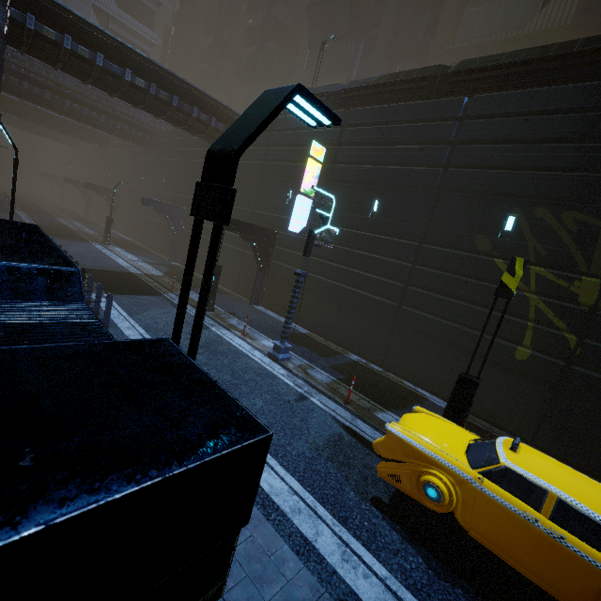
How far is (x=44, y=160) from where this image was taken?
226 feet

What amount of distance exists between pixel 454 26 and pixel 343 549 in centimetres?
4220

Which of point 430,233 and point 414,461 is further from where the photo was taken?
point 430,233

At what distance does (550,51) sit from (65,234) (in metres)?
34.0

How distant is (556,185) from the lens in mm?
10133

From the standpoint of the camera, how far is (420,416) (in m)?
6.53

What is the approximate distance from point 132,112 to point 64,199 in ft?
132

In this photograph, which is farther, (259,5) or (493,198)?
(259,5)

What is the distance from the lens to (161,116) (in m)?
19.4

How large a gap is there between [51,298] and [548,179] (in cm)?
1376

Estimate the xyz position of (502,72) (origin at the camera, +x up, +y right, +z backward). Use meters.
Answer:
(8.88, 7.89, -11.72)

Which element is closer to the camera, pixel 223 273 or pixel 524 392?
pixel 524 392

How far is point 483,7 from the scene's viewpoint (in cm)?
2586

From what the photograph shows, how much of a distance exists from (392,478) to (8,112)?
5139 centimetres

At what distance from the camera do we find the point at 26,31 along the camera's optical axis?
1355 cm

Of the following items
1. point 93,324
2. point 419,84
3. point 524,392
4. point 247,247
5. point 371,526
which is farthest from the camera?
point 247,247

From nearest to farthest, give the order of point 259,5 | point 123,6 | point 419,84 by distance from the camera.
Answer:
point 419,84 < point 259,5 < point 123,6

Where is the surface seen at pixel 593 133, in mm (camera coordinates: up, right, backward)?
(5317, 9331, -9586)

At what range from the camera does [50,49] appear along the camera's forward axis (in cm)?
1441

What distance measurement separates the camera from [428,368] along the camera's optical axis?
1286cm

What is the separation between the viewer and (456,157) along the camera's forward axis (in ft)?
40.0

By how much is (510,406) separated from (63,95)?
125ft

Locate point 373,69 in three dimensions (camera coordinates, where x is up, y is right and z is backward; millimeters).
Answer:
(24358, 7689, -31750)
